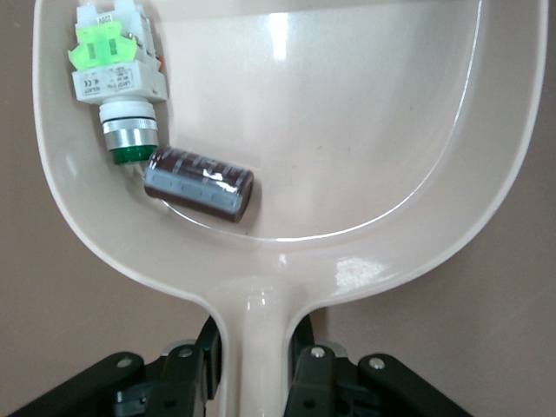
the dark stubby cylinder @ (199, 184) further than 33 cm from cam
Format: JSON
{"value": false}
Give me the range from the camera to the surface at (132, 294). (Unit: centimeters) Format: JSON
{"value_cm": 22.7}
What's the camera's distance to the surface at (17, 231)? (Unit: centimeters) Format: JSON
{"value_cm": 23.6}
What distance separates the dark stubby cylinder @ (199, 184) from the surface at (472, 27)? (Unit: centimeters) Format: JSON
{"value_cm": 16.2}
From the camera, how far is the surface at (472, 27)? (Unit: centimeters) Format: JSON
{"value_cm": 16.9}
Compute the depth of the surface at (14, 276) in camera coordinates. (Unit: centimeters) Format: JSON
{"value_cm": 24.1}
